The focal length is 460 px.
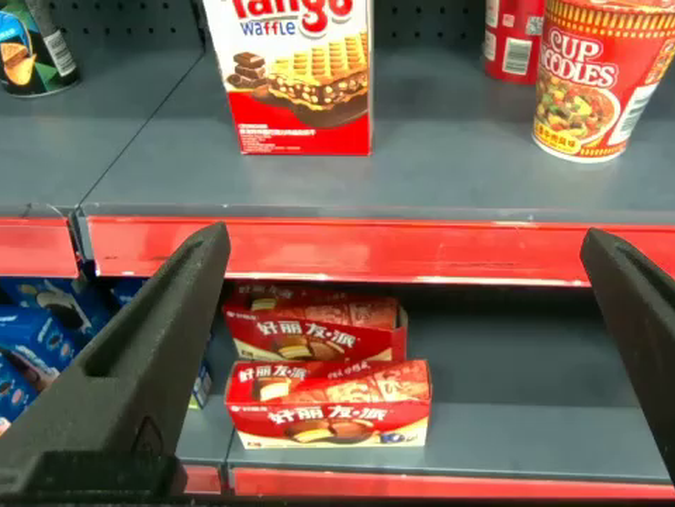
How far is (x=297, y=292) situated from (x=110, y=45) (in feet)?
1.221

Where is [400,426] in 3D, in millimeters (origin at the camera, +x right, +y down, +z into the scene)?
(77, 210, 559)

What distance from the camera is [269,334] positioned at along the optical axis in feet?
2.168

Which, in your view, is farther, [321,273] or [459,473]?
[459,473]

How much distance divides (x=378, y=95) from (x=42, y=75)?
30.9cm

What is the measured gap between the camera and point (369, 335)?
609 mm

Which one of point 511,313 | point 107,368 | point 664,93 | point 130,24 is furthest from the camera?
point 511,313

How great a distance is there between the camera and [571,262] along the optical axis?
27.9cm

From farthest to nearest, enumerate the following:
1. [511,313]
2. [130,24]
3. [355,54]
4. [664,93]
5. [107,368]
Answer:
[511,313] → [130,24] → [664,93] → [355,54] → [107,368]

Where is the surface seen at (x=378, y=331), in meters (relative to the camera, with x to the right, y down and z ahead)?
(0.055, 0.101, 0.600)

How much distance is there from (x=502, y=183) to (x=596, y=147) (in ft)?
0.241

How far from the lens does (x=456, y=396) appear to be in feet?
2.113

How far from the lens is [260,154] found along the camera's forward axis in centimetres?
35.2

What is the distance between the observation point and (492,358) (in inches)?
26.81

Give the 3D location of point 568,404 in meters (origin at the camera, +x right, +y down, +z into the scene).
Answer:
(0.324, 0.212, 0.620)

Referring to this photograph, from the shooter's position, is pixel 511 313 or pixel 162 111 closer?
pixel 162 111

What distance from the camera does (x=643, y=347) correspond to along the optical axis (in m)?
0.091

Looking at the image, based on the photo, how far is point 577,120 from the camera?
0.296m

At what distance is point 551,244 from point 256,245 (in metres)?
0.187

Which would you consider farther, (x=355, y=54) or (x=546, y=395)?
(x=546, y=395)

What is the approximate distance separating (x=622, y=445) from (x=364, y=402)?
0.347m

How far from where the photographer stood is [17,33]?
42.0 centimetres

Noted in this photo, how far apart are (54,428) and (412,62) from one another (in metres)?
0.469
